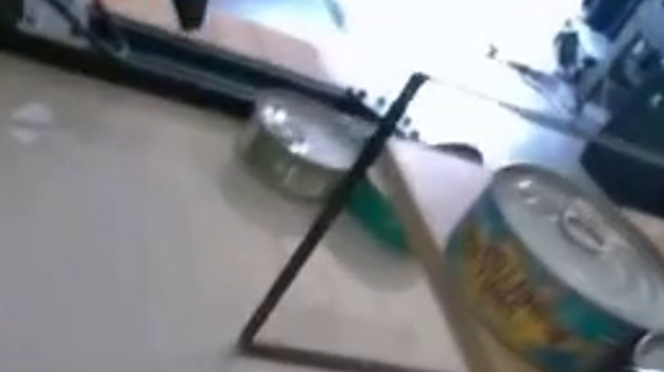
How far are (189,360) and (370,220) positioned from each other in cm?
22.1

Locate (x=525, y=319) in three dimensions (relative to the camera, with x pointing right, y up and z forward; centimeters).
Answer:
(6.6, -4.6, 29.5)

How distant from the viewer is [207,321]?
45.1 centimetres

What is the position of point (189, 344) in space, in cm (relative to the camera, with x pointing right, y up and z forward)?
(-7.4, -8.3, 42.9)

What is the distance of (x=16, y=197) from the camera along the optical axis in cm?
45.1

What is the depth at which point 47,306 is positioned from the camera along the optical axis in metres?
0.400

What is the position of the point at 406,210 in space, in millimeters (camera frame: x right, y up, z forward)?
(30, -11, 349)

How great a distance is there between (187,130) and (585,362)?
0.374 meters

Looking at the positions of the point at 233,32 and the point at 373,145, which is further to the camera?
the point at 233,32

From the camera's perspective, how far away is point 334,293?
53.0cm

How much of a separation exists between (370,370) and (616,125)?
3130 mm

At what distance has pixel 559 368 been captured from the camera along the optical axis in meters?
0.291

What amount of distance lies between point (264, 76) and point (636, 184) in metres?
2.714

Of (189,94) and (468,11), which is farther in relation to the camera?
(468,11)

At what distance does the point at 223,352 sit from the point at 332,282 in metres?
0.121

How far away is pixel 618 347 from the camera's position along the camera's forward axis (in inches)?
11.37

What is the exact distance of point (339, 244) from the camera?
1.907 ft

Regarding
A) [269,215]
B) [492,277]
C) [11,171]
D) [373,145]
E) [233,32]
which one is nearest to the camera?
[492,277]

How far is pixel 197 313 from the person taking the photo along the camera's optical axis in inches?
17.75

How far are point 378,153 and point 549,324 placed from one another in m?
0.120

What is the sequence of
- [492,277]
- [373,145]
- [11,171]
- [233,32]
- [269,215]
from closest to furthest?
[492,277] → [373,145] → [11,171] → [269,215] → [233,32]

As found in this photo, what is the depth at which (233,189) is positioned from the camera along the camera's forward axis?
56.9 cm

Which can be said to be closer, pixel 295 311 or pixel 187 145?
pixel 295 311
